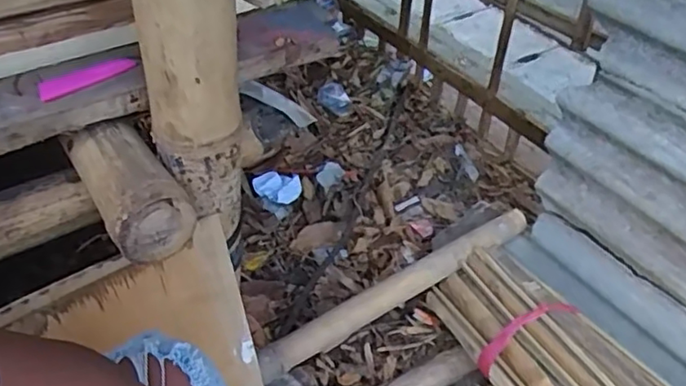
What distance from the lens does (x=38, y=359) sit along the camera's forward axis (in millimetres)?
300

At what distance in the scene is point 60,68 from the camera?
0.582 meters

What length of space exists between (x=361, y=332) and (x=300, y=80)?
2.297ft

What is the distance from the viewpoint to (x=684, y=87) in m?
0.860

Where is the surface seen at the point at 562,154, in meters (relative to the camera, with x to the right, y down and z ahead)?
(0.346, -0.062, 1.019)

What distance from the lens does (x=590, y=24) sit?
115.5 centimetres

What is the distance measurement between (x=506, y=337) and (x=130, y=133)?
1.994 ft

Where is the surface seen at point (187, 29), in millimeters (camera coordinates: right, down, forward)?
(-125, -131, 478)

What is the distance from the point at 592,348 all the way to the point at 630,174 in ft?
0.846

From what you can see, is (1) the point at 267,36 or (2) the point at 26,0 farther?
(1) the point at 267,36

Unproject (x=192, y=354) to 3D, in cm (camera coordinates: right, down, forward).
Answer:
(-10.0, 10.7, 39.8)

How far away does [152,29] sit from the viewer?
472 millimetres

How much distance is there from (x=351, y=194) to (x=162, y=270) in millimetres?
697

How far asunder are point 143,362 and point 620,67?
0.792 meters

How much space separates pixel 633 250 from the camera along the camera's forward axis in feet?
3.146

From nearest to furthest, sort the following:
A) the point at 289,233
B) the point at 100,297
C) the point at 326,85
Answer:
the point at 100,297
the point at 289,233
the point at 326,85

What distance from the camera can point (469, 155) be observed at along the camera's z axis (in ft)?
4.646

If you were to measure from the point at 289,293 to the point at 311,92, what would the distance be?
0.598 metres

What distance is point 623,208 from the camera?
37.64 inches

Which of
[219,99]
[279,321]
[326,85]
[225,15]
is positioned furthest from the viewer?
[326,85]

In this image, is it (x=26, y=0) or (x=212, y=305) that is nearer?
(x=26, y=0)

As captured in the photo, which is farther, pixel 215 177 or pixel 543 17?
pixel 543 17

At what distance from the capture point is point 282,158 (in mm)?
1366
